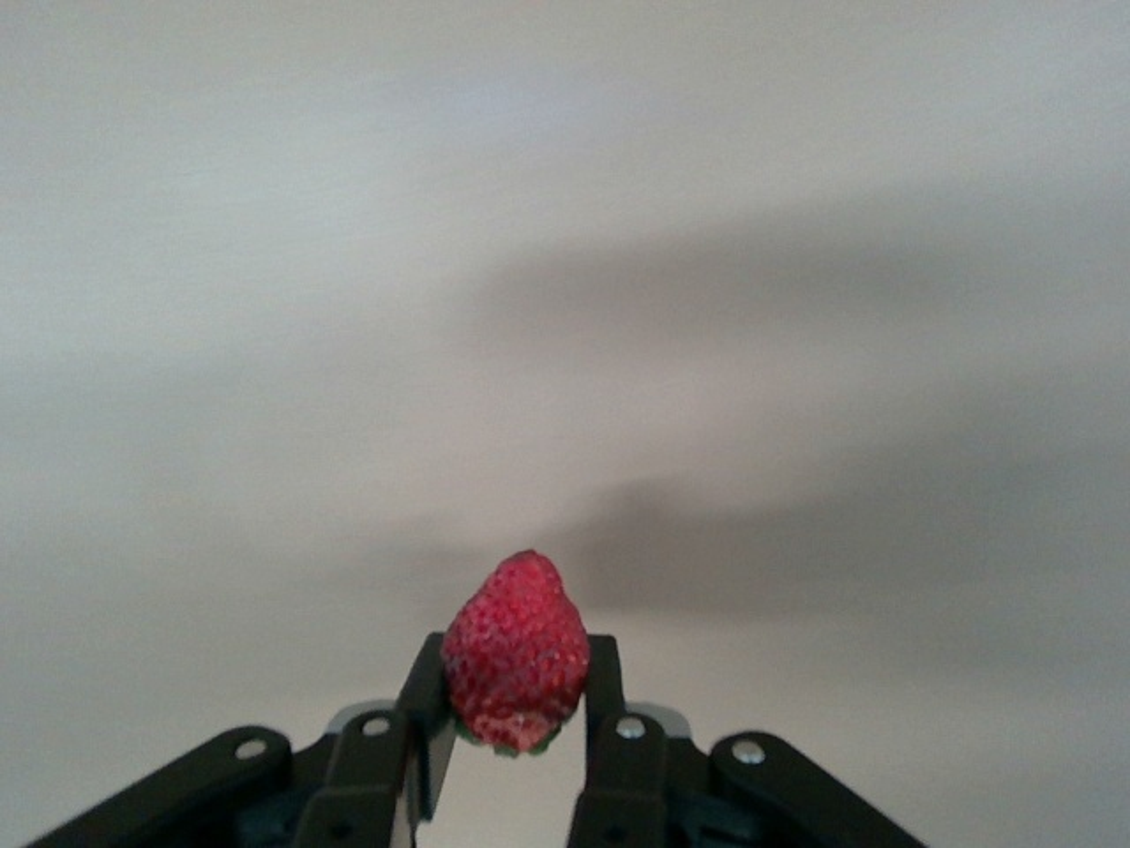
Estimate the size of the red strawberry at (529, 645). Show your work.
Physical size ≈ 3.1 cm
Edges: (464, 724), (568, 599)
Size in pixels = √((568 - 464)² + (724 - 599)²) = 163 px
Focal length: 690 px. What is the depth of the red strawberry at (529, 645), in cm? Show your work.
Depth = focal length × physical size / size in pixels = 690 × 3.1 / 163 = 13.1 cm
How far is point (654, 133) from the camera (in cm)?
17.6
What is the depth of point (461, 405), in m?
0.20
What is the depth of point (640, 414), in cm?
19.6
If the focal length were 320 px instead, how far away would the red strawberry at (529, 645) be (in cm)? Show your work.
Depth = focal length × physical size / size in pixels = 320 × 3.1 / 163 = 6.1 cm
